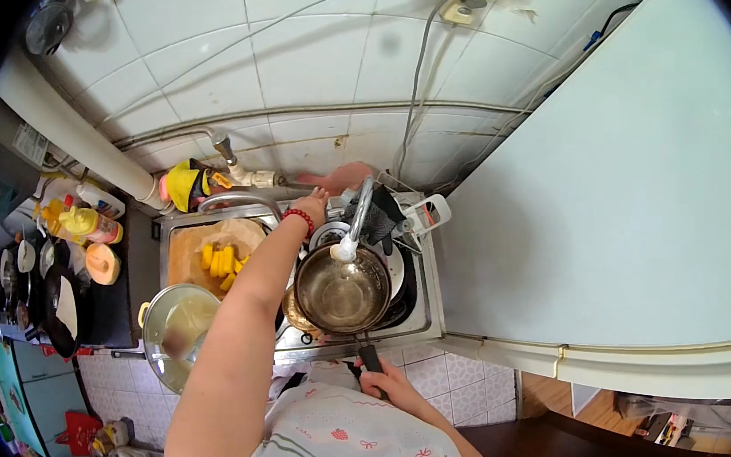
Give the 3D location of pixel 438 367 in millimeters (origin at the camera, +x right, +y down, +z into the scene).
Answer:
(417, 792, 1383)

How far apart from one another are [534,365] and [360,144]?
75.3cm

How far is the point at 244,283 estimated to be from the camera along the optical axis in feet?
1.037

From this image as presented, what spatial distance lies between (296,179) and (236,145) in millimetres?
291

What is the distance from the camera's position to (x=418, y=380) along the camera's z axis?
1.357 metres

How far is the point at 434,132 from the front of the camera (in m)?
0.780

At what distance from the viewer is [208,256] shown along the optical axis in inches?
23.58

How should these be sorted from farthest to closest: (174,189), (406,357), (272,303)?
(406,357) → (174,189) → (272,303)

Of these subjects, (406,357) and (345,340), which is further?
(406,357)

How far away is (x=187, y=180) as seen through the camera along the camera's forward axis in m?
0.569

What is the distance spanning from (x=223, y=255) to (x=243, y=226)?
3.42 inches

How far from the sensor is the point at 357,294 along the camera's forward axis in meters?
0.548

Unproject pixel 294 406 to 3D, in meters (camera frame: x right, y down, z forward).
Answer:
(-0.089, 0.214, 0.272)

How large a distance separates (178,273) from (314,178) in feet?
1.724

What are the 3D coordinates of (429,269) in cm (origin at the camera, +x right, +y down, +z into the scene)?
(17.1, 10.7, 70.8)

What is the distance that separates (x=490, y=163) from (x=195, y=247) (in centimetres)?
83.4

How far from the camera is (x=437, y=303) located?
0.689m

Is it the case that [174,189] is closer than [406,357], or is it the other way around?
[174,189]

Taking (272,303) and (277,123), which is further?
(277,123)

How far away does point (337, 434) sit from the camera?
0.228 metres

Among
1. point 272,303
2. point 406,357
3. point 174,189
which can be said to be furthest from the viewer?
point 406,357

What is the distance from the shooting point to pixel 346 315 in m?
0.528

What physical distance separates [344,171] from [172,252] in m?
0.581
